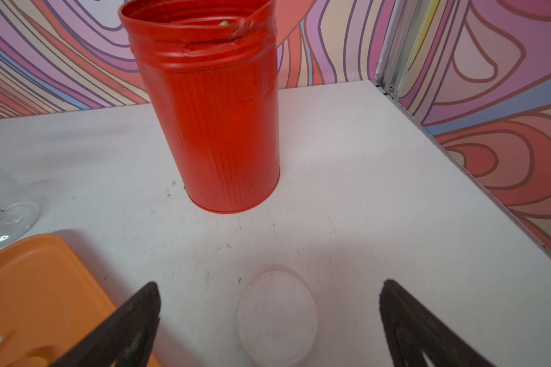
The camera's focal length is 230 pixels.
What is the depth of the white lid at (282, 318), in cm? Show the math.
Actual span ≈ 5.3 cm
Opposite edges: (237, 318), (317, 318)
Span in the image = 317 − 237 = 80 px
Distance = focal length × actual span ÷ span in the image = 230 × 5.3 ÷ 80 = 15.2 cm
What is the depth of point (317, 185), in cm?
24.6
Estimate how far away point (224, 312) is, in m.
0.16
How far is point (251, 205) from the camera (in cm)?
22.3
